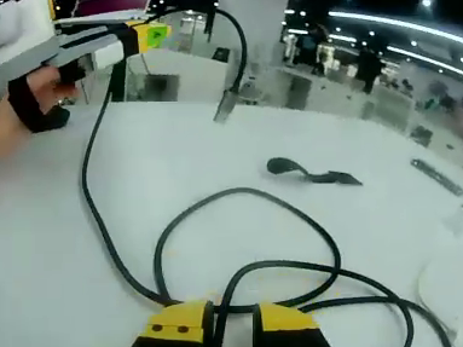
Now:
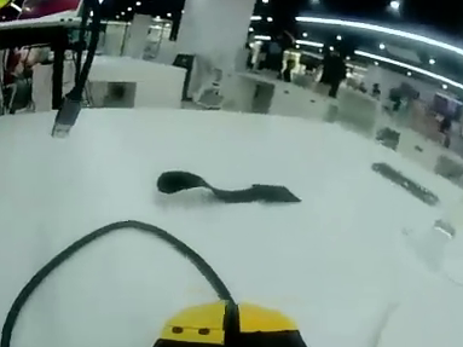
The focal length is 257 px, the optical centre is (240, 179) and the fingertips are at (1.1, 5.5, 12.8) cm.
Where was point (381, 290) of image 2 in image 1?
[422, 247]
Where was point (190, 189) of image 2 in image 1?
[290, 171]
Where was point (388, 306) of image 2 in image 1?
[427, 258]
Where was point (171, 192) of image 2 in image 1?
[277, 173]
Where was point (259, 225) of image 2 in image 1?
[337, 200]
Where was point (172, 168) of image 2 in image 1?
[275, 156]
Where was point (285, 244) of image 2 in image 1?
[358, 213]
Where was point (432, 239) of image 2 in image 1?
[458, 219]
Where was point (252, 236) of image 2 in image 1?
[336, 205]
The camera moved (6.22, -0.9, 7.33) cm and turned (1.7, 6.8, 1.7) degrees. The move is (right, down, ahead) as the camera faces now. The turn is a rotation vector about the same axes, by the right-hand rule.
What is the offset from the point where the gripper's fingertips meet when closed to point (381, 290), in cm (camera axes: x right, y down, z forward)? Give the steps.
Same point in image 1: (422, 247)
Lens distortion: noticeable, but triangulation still works here
With the camera's turn undone = (422, 247) rotated by (-1.7, -6.8, -1.7) degrees = (383, 245)
Parallax in y = 245 − 290 = -45 px
Pixels from centre = 245 − 179 = 66 px
Depth = (focal length × move down − pixels from centre × move ahead) ÷ parallax = (257 × (-0.9) − 66 × 7.33) ÷ (-45) = (-231.3 − 483.78) ÷ (-45) = -715.08 ÷ (-45) = 15.9 cm
Right of the camera ≈ 10.6 cm
Down from the camera ≈ 8.4 cm
Offset = (right, down, depth) − fingertips = (10.6, 8.4, 15.9) − (1.1, 5.5, 12.8) = (9.5, 2.9, 3.1) cm
Between the fingers? no
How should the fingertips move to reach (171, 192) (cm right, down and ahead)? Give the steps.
Same point in image 1: (277, 173)
Lens distortion: small
With the camera's turn undone = (277, 173) rotated by (-1.7, -6.8, -1.7) degrees = (246, 180)
Parallax in x = 246 − 171 = 75 px
Pixels from centre = 246 − 240 = 6 px
Depth = (focal length × move right − pixels from centre × move ahead) ÷ parallax = (257 × 6.22 − 6 × 7.33) ÷ 75 = (1598.54 − 43.98) ÷ 75 = 1554.56 ÷ 75 = 20.7 cm
Right of the camera ≈ -5.8 cm
Down from the camera ≈ 1.1 cm
Offset = (right, down, depth) − fingertips = (-5.8, 1.1, 20.7) − (1.1, 5.5, 12.8) = (-6.9, -4.4, 7.9) cm
Between the fingers? no
